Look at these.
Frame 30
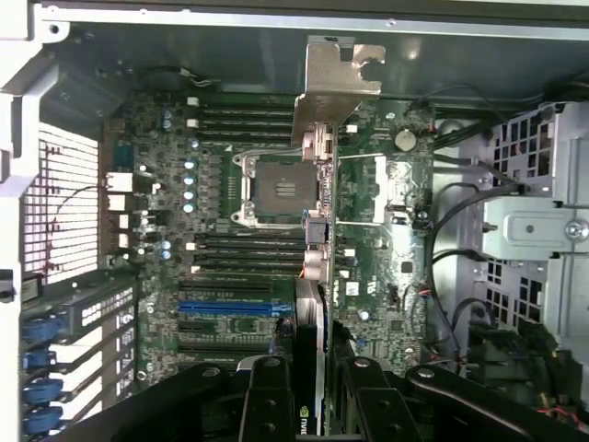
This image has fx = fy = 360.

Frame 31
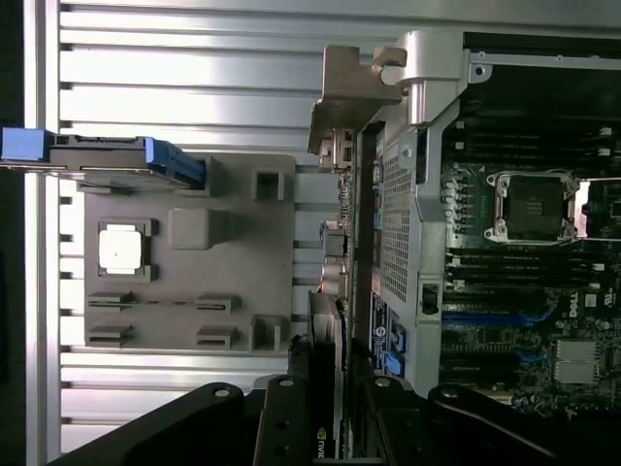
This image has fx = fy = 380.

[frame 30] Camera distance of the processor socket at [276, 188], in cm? About 35cm.
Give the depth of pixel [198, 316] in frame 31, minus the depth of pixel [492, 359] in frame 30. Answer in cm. 11cm.
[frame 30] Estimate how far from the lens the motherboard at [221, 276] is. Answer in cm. About 35cm.
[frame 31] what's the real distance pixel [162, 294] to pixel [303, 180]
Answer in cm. About 19cm.
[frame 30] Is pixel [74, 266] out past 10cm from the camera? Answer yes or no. Yes.
